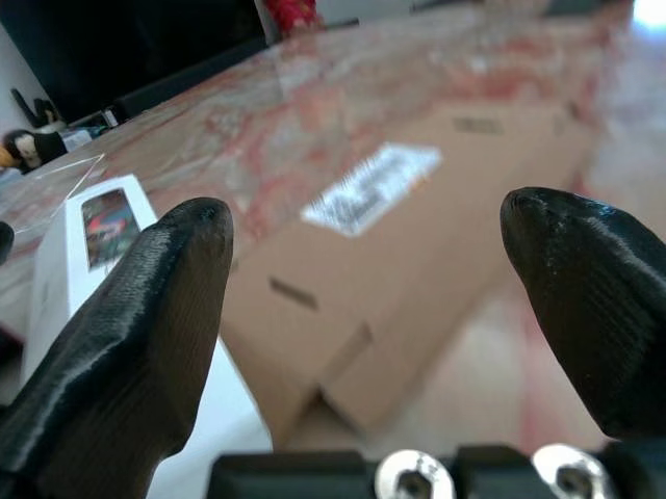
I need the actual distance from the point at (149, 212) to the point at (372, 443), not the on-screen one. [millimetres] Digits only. 215
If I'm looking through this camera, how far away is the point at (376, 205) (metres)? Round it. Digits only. 0.26
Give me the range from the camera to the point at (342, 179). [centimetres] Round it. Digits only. 31
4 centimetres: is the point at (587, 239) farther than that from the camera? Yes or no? yes
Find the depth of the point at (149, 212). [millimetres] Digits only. 284
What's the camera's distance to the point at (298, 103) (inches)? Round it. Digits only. 23
